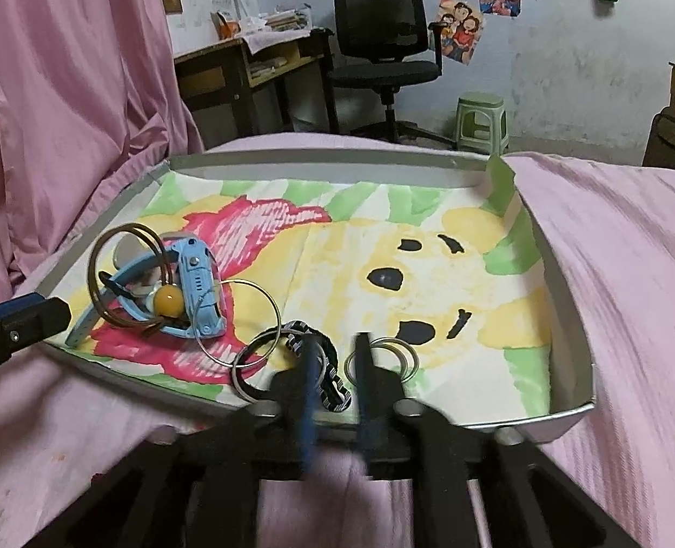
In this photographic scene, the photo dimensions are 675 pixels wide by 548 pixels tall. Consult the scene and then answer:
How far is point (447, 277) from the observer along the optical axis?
208 mm

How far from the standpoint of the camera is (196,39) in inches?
40.27

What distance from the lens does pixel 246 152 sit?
31.8cm

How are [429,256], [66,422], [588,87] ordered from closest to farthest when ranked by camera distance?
1. [66,422]
2. [429,256]
3. [588,87]

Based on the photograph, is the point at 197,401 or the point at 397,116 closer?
the point at 197,401

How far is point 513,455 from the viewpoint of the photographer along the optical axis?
6.1 cm

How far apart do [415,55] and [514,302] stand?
1.774 m

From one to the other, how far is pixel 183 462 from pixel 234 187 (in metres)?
0.294

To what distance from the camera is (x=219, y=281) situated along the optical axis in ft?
0.584

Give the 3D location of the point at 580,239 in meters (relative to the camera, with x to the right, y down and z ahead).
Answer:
(0.205, -0.027, 0.225)

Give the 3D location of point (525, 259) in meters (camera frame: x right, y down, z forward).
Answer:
(0.128, -0.008, 0.200)

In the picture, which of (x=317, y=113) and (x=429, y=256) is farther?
(x=317, y=113)

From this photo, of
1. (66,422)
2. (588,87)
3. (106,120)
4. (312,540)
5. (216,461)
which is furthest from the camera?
(588,87)

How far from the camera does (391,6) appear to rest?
123.8 cm

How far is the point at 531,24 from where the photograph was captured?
48.64 inches

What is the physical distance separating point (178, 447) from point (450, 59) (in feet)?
6.694

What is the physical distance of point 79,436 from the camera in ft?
0.419

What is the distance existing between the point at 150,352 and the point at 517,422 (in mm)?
188

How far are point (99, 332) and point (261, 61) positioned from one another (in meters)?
1.099

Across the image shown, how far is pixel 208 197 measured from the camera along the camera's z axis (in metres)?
0.307

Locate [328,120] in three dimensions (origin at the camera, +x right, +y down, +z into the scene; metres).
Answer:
(-0.055, -0.944, 1.891)

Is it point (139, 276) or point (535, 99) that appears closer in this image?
point (139, 276)

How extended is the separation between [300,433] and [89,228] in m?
0.269
